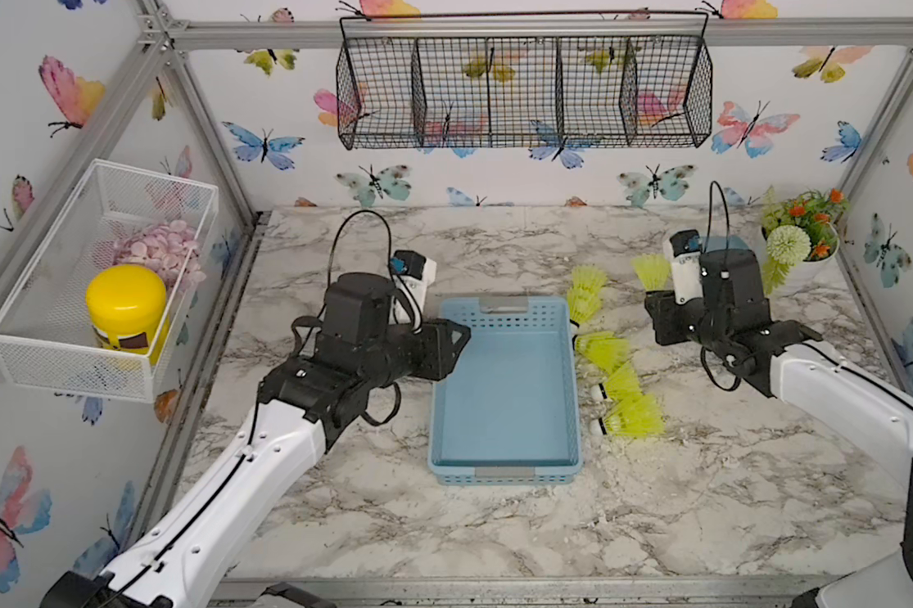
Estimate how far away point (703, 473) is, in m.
0.905
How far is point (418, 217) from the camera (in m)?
1.245
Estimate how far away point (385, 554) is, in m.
0.837
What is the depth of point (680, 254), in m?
0.796
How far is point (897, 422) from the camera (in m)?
0.505
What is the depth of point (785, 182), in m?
1.210
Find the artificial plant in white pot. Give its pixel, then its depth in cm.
(801, 228), 99.8 cm
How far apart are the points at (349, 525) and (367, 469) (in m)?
0.081
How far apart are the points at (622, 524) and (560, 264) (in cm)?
47.9
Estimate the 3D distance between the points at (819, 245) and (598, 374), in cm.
42.2
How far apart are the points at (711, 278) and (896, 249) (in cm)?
60.0
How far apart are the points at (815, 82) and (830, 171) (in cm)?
21.2
